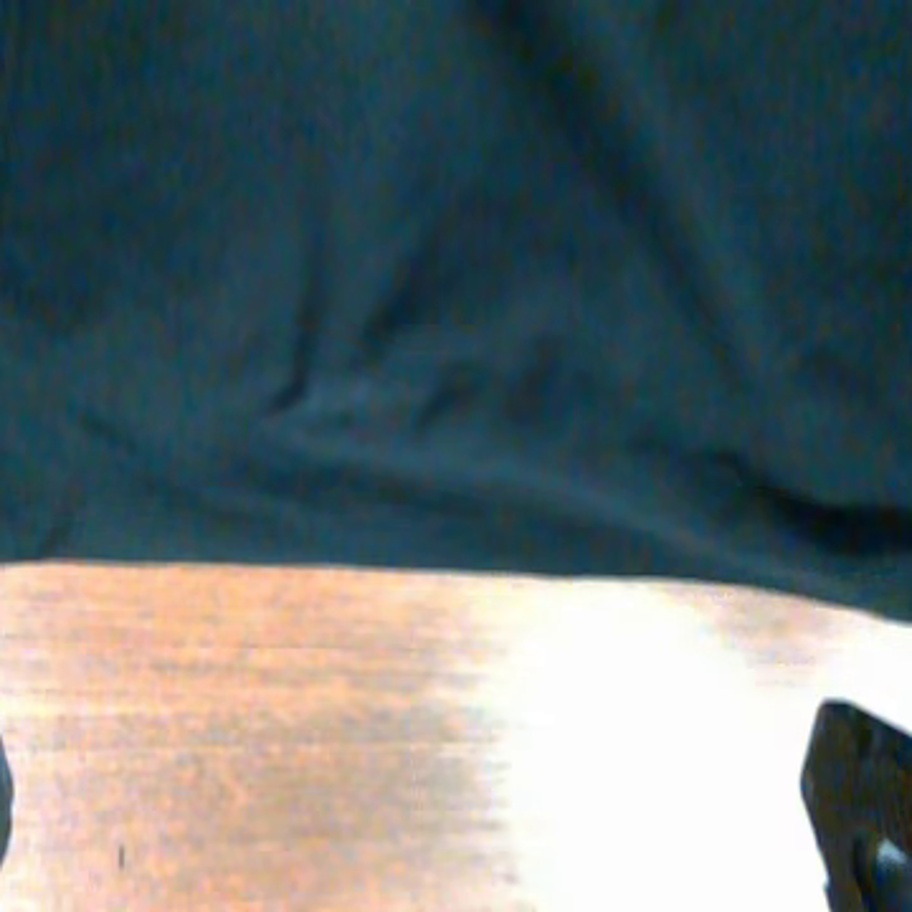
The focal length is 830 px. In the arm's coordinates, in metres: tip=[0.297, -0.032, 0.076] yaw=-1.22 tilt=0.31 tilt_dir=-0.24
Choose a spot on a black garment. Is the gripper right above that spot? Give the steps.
Black garment: at (548, 287)
Going straight down, the gripper lands at: (338, 540)
Gap right in the image ≈ 0.045 m
Gap up in the image ≈ 0.053 m
Image right, in the arm's axes = (cos(yaw), sin(yaw)) = (cos(-1.22), sin(-1.22)) = (0.344, -0.939)
Image up, in the arm's axes = (-sin(yaw), cos(yaw)) = (0.939, 0.344)
Move = gap right · image right + gap up · image up = 0.045 · (0.344, -0.939) + 0.053 · (0.939, 0.344) = (0.065, -0.024) m
Goal = tip + move = (0.297, -0.032) + (0.065, -0.024) = (0.362, -0.056) m
Length of the move = √(0.065² + (-0.024)²) = 0.069 m
Lined up (within 0.02 m)? 0.069 ≥ 0.02, so no
